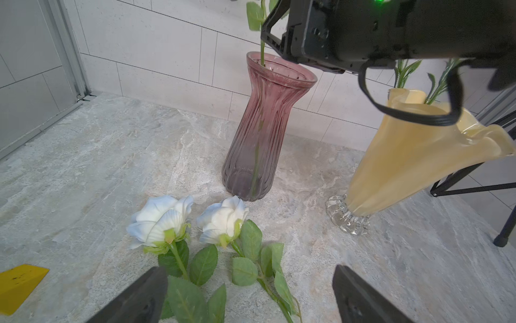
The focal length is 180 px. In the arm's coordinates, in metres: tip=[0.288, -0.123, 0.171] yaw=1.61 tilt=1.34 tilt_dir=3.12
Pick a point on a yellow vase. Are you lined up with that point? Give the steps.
Yellow vase: at (413, 156)
Spot straight below the gripper: below the picture
Error right in the picture ≈ 0.217 m
Error up in the picture ≈ 0.151 m
Picture right, in the arm's axes = (cos(yaw), sin(yaw)) = (cos(1.61), sin(1.61)) = (-0.039, 0.999)
Picture up, in the arm's axes = (-sin(yaw), cos(yaw)) = (-0.999, -0.039)
Move = error right × picture right + error up × picture up = 0.217 × (-0.039, 0.999) + 0.151 × (-0.999, -0.039) = (-0.159, 0.211) m
Target = tip + move = (0.288, -0.123) + (-0.159, 0.211) = (0.129, 0.088) m
Length of the move = √((-0.159)² + 0.211²) = 0.264 m
Lined up (within 0.02 m)? 0.264 ≥ 0.02, so no
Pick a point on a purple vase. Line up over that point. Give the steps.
Purple vase: at (257, 133)
Spot straight below the gripper: below the picture
Error right in the picture ≈ 0.019 m
Error up in the picture ≈ 0.200 m
Picture right, in the arm's axes = (cos(yaw), sin(yaw)) = (cos(1.61), sin(1.61)) = (-0.039, 0.999)
Picture up, in the arm's axes = (-sin(yaw), cos(yaw)) = (-0.999, -0.039)
Move = error right × picture right + error up × picture up = 0.019 × (-0.039, 0.999) + 0.200 × (-0.999, -0.039) = (-0.201, 0.011) m
Target = tip + move = (0.288, -0.123) + (-0.201, 0.011) = (0.087, -0.112) m
Length of the move = √((-0.201)² + 0.011²) = 0.201 m
Lined up before the move (within 0.02 m)? 0.201 ≥ 0.02, so no
